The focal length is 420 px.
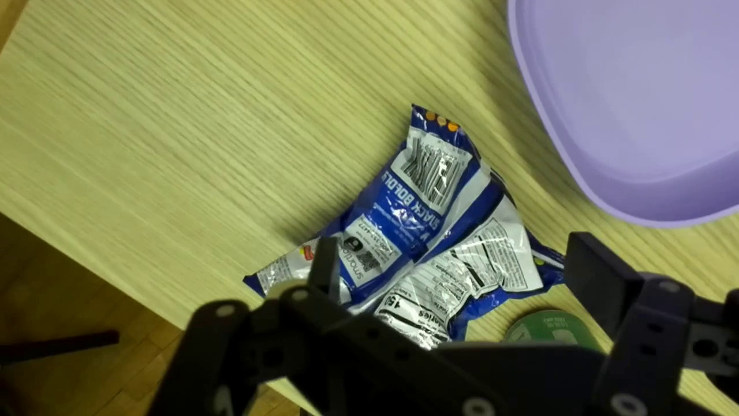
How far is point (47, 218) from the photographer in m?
0.256

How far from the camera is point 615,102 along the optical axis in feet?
0.736

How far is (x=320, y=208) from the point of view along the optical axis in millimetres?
251

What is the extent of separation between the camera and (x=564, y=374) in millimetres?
83

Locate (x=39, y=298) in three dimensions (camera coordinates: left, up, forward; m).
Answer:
(0.911, -0.259, 1.150)

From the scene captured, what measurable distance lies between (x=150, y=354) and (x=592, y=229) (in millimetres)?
1294

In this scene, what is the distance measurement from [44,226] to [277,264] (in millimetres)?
156

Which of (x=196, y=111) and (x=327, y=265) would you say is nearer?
(x=327, y=265)

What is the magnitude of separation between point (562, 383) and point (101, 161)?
0.850 feet

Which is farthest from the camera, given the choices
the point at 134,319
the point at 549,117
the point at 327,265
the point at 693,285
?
the point at 134,319

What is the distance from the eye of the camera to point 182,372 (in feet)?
0.278

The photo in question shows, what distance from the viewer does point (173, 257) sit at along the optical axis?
0.264m

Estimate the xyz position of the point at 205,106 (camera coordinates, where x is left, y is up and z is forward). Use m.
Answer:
(0.092, 0.053, 0.232)

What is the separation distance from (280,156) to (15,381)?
1544 millimetres

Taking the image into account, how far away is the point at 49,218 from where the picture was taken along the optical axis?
0.256 metres

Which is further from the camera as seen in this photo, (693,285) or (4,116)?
(693,285)

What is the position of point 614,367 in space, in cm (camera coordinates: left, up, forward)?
(-4.4, -3.0, 7.6)

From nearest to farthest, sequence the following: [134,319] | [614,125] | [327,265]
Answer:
[327,265], [614,125], [134,319]

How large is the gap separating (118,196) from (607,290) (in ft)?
0.840

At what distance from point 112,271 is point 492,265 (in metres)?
0.232

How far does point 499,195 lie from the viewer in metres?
0.204

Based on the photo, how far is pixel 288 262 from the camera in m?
0.221

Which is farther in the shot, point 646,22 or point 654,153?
point 654,153
